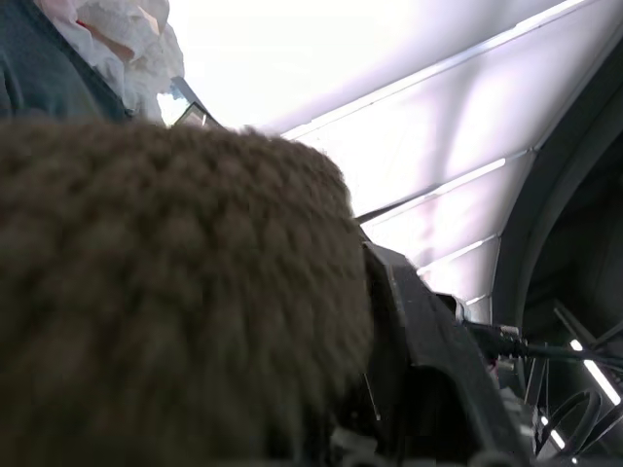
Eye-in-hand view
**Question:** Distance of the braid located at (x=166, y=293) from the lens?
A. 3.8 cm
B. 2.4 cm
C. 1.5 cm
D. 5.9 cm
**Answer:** D

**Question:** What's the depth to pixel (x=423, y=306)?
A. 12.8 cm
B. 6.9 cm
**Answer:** B

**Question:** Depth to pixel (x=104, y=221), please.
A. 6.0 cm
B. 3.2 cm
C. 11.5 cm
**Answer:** A

